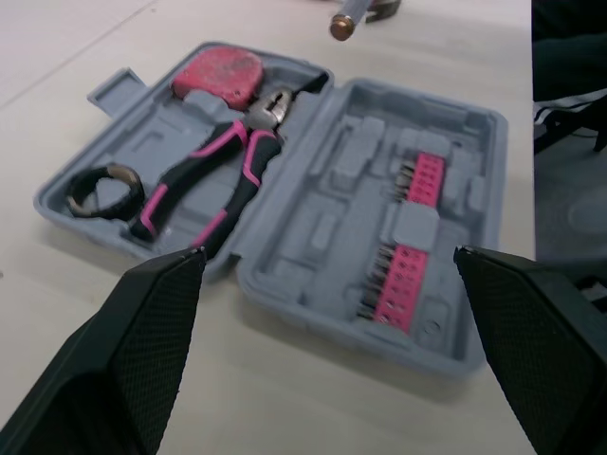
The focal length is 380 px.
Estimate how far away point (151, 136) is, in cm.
26.3
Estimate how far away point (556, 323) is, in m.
0.062
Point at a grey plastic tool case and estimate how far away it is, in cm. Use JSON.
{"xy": [310, 232], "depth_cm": 20.9}
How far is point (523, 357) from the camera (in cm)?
7.2
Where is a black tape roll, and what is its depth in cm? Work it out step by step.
Location: (82, 185)
Opposite edges: (67, 189), (143, 193)
Size in pixels = sqrt((143 - 67)^2 + (193 - 189)^2) = 76 px
Real size ≈ 4.5 cm
Distance from the camera = focal length * real size / size in pixels = 380 * 4.5 / 76 = 22.5 cm
